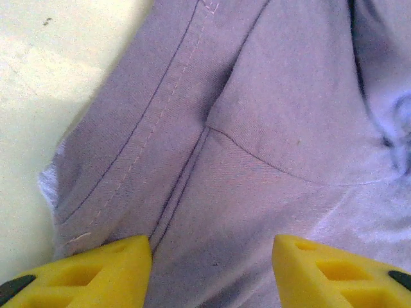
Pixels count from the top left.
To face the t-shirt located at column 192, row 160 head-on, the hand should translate 1 cm to the left and 3 cm up.
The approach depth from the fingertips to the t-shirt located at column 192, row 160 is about 2 cm.
